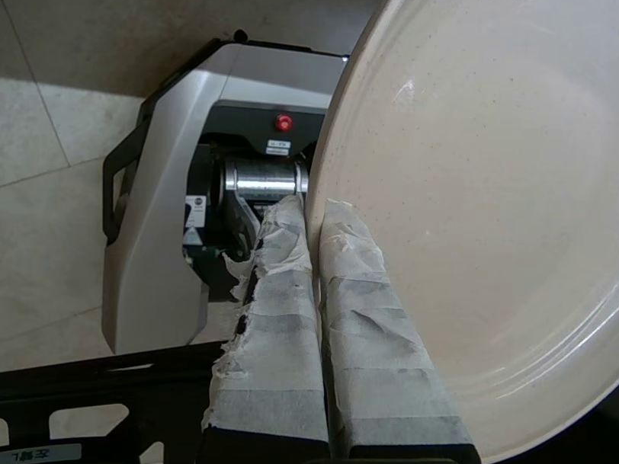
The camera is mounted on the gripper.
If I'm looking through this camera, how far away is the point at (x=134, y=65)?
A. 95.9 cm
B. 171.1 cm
A.
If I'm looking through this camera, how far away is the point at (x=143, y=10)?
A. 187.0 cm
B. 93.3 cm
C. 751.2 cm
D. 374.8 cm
B.
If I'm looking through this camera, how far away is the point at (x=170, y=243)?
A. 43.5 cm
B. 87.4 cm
B.
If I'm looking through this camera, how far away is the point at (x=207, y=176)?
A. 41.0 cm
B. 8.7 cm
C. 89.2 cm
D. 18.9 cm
C.
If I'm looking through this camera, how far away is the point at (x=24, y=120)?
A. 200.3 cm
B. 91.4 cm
B.
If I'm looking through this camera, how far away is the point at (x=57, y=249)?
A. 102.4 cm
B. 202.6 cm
A.
